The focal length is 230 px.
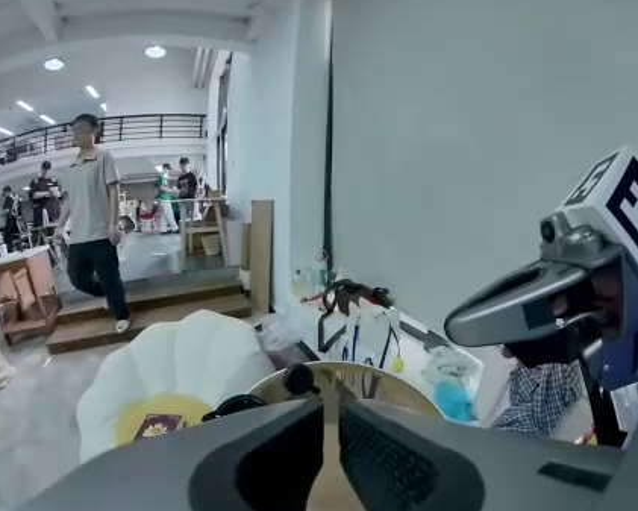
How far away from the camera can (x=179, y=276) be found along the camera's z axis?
2183mm

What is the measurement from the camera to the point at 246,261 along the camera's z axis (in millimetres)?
2304

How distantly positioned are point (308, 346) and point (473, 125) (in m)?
1.477

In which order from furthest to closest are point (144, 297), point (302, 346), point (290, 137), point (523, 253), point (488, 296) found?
point (144, 297) → point (302, 346) → point (290, 137) → point (523, 253) → point (488, 296)

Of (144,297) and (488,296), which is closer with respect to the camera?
(488,296)

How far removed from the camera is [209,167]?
5.634 m

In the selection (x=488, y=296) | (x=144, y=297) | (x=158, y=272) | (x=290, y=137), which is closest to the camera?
(x=488, y=296)

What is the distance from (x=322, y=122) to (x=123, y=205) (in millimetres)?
5800

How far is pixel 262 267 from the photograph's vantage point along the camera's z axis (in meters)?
1.904

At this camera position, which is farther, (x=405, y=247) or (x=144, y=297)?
(x=144, y=297)

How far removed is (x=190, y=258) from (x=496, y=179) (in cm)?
310.9

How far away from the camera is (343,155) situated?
131.7cm

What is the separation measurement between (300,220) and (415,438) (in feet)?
4.628

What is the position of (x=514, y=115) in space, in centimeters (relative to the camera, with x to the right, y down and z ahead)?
(60.3, -46.3, 54.1)

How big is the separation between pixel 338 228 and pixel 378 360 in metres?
0.836

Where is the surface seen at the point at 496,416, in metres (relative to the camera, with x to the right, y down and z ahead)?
(0.499, 0.436, 0.443)

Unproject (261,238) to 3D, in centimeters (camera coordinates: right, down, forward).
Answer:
(-48.2, -14.4, 190.7)

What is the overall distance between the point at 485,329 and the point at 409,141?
0.994 meters

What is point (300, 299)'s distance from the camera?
1.397 m

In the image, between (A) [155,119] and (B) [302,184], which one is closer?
(B) [302,184]

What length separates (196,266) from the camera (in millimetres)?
2489

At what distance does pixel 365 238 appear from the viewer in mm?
1210

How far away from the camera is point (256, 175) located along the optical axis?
195.8 centimetres
